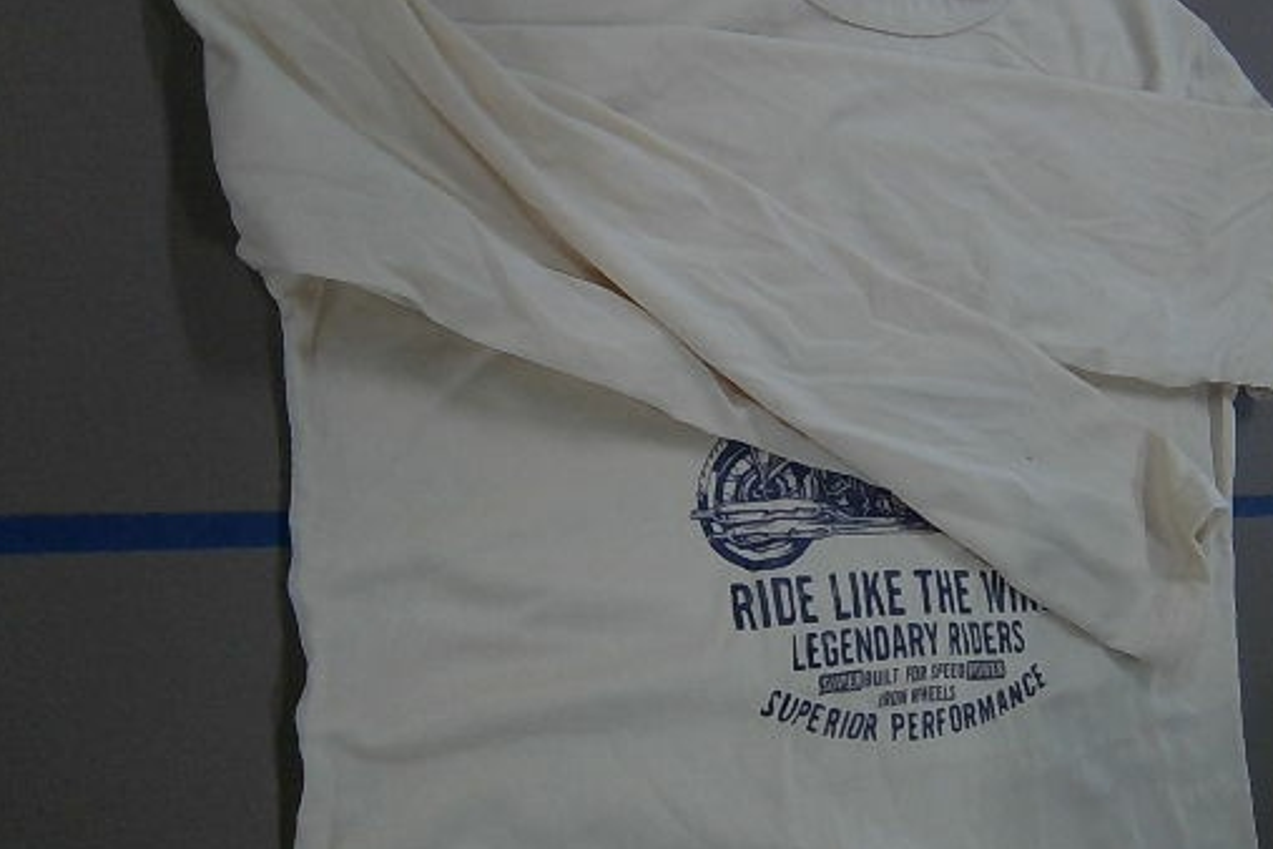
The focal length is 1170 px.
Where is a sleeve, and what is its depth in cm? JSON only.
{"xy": [413, 169], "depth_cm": 36.4}
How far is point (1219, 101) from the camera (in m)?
0.58
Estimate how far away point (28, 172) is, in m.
0.31
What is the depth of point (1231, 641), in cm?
54.0
